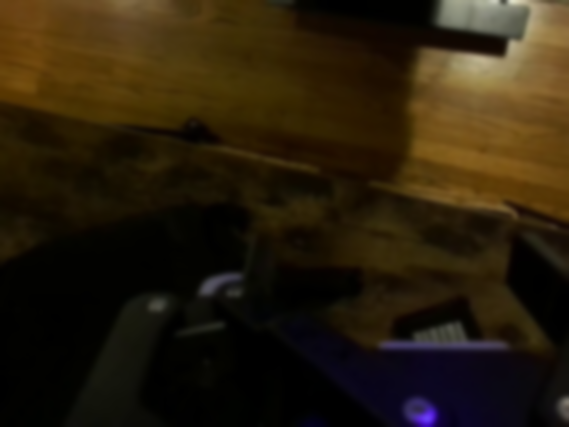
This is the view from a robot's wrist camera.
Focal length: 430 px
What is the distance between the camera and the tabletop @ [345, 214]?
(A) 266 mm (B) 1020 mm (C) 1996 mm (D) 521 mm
(D)
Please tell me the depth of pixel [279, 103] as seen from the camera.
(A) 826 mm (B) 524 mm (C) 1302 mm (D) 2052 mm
(C)
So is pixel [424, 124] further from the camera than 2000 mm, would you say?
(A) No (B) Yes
(A)
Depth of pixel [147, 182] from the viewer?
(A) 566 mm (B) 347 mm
(A)
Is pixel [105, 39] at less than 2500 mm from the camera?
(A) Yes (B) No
(A)
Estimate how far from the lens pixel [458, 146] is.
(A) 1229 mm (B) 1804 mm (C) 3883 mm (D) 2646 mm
(A)
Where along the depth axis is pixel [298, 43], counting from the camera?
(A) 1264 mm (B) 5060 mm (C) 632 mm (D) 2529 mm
(A)
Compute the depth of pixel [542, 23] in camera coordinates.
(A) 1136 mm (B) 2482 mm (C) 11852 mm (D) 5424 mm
(A)
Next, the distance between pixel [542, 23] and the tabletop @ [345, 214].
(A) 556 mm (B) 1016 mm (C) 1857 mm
(B)
